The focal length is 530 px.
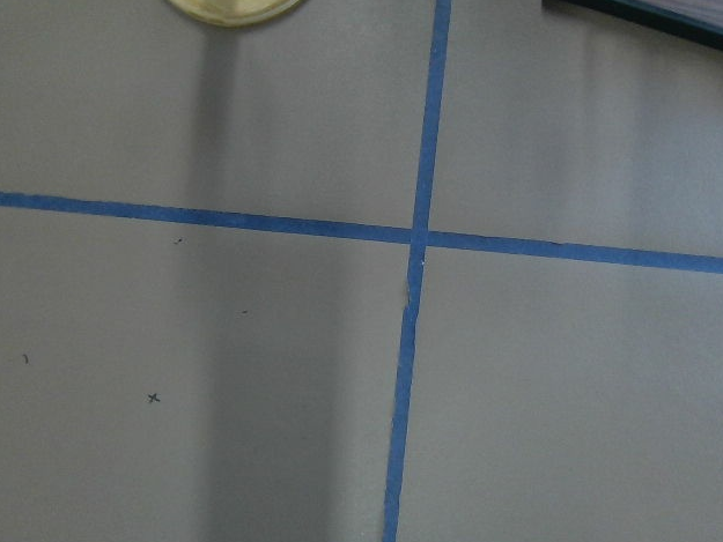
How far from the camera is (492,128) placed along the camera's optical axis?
13.58 inches

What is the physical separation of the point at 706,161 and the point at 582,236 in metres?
0.091

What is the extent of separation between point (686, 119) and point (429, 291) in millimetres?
196

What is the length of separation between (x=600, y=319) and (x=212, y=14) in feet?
1.048

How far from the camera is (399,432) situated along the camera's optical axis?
1.145 ft

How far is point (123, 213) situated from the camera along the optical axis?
361 mm

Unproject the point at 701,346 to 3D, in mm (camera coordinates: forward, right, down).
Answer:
(336, 215, 48)

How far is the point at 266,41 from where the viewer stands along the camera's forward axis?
355 millimetres

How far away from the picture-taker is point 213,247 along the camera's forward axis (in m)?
0.358

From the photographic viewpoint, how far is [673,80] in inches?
13.28

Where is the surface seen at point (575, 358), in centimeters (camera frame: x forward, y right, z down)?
(34.1, 13.7, 5.6)

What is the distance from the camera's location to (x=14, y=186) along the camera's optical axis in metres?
0.367

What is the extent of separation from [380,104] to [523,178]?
10.5 centimetres

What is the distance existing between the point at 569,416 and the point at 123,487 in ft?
0.983

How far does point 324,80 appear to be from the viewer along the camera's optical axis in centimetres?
35.3

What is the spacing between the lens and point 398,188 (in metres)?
0.349

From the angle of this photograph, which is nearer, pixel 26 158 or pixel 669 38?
pixel 669 38

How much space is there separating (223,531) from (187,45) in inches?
12.83

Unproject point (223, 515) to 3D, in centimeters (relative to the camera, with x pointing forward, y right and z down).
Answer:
(35.7, -9.2, 16.4)

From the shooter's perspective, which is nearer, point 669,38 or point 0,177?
point 669,38

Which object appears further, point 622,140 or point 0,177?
point 0,177
